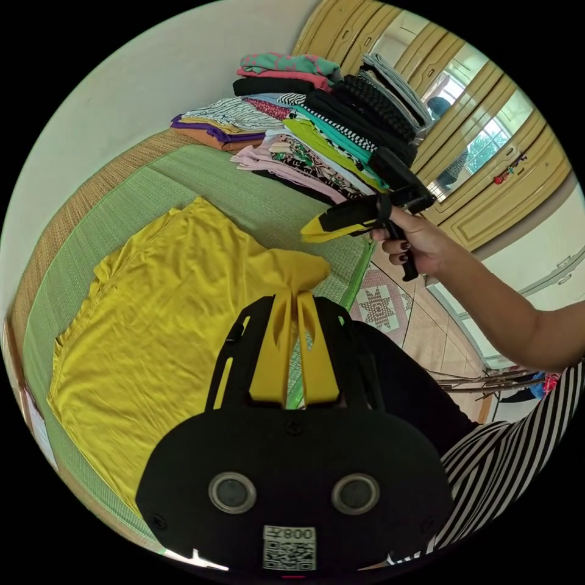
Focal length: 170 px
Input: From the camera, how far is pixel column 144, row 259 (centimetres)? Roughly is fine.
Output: Roughly 29 cm
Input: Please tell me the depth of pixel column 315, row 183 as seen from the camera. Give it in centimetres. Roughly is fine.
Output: Roughly 44 cm
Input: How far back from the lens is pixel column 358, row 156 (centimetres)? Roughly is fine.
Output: Roughly 34 cm
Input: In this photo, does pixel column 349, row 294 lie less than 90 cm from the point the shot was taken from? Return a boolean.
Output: True
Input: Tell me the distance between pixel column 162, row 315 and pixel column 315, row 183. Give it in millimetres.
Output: Roughly 517 mm
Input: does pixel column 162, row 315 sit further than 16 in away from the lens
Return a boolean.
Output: False
